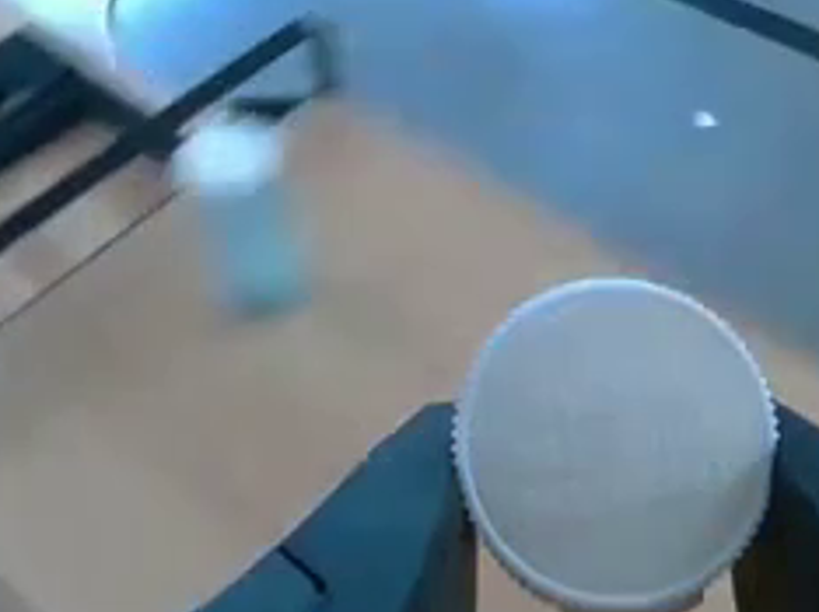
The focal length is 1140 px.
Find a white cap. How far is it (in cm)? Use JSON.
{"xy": [614, 407], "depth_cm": 8.8}
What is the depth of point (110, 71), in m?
0.658
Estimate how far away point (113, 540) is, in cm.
47.4
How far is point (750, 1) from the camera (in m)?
2.004
